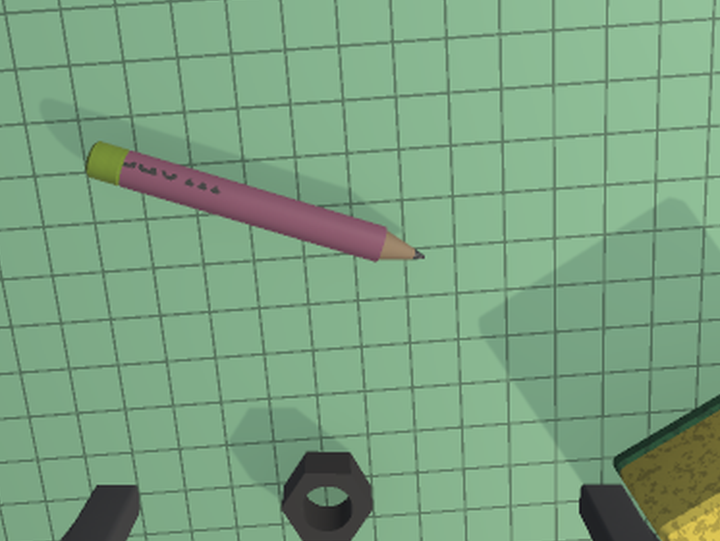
(1) How far does the camera sit from the marker at pixel (244, 203)? (in inches) Reply in plain English.
Solution: Roughly 9 inches from the viewpoint.
(2) How far is the nut at pixel (319, 516) from where the picture was taken? (in inches) Reply in plain English.
Solution: Roughly 10 inches.
(3) Estimate how far the marker at pixel (244, 203) lies from the nut at pixel (319, 516) in the physical scene. (in inches) Reply in plain English.
Solution: I get 4 inches.
(4) how far the spot at pixel (292, 470) from the spot at pixel (580, 172)
(in inches) Reply in plain English.
Solution: Close to 5 inches.
